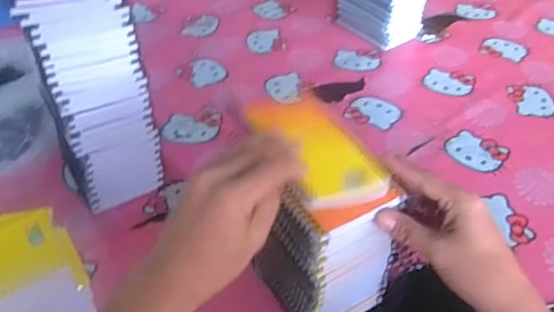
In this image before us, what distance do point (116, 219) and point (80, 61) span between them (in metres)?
0.214

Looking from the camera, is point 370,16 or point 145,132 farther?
point 370,16

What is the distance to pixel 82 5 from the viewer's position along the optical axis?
0.487m

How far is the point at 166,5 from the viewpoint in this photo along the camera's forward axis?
1.075 m

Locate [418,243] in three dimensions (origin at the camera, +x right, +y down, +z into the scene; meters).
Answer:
(0.112, 0.068, 0.421)

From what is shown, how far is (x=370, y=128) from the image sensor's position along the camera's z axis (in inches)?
30.48

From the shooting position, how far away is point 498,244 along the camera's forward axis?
0.403 meters

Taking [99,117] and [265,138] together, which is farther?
[99,117]

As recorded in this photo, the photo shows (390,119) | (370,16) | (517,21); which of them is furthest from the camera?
(517,21)

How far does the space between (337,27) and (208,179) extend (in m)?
0.694

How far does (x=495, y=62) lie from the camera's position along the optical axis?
91.1 cm

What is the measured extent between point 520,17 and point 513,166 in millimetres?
479

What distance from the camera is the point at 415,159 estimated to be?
2.345 ft

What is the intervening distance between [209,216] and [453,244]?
0.188 metres

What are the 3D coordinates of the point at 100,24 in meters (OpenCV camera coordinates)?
(-0.169, -0.128, 0.508)

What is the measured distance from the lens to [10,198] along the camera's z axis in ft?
2.272

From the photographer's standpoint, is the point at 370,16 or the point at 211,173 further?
the point at 370,16

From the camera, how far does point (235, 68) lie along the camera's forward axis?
2.969ft

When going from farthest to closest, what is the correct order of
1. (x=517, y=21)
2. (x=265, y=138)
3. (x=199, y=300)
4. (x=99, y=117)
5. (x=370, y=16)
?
1. (x=517, y=21)
2. (x=370, y=16)
3. (x=99, y=117)
4. (x=265, y=138)
5. (x=199, y=300)

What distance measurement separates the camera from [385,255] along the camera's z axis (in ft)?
1.701

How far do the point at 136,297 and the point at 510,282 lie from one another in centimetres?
26.5

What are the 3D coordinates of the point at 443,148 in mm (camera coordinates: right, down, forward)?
(236, -12, 738)

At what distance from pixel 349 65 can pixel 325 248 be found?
52.4 centimetres
